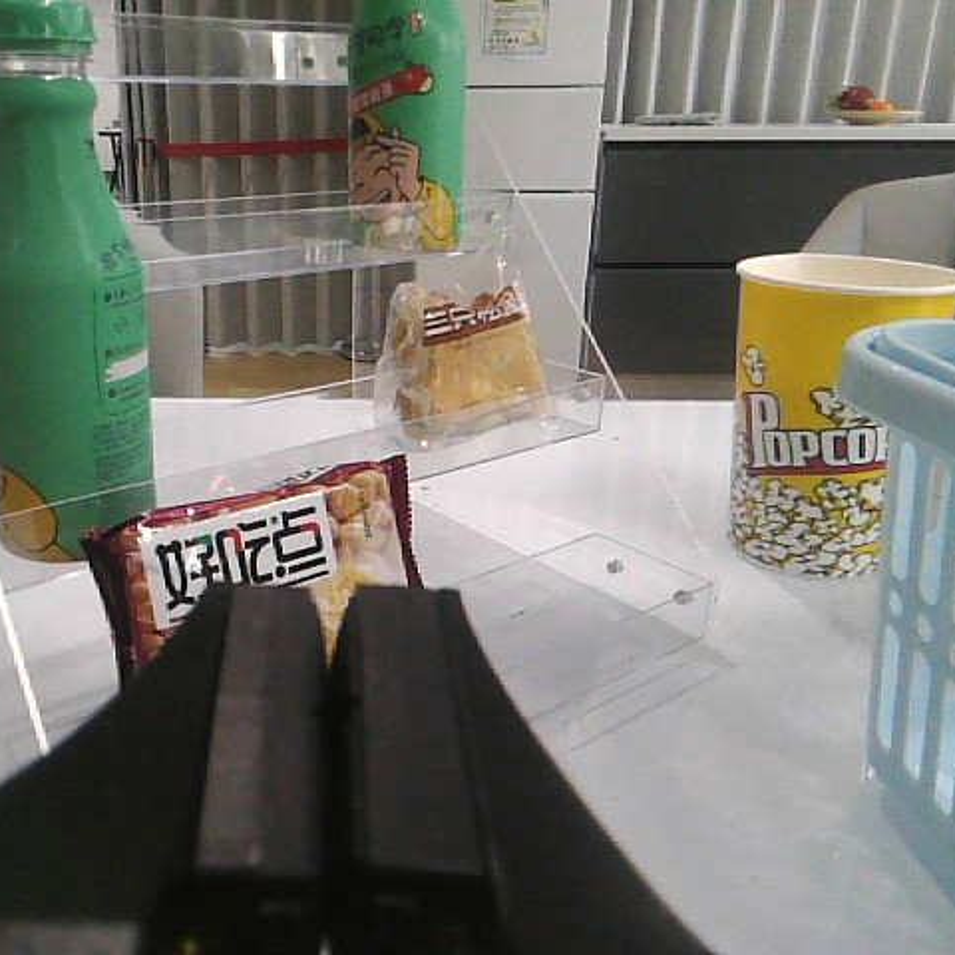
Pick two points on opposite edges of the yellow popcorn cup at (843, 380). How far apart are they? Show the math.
Real size ~ 19.7 cm
Edges: (828, 576), (854, 255)
Size in pixels = sqrt((854 - 828)**2 + (576 - 255)**2) = 322 px
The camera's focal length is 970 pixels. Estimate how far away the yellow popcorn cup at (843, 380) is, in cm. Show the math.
Depth = focal length * real size / size in pixels = 970 * 19.7 / 322 = 59.3 cm
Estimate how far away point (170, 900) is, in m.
0.07
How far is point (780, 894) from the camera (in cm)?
35.4
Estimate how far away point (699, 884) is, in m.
0.36
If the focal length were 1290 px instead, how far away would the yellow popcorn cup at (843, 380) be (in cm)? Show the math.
Depth = focal length * real size / size in pixels = 1290 * 19.7 / 322 = 78.9 cm
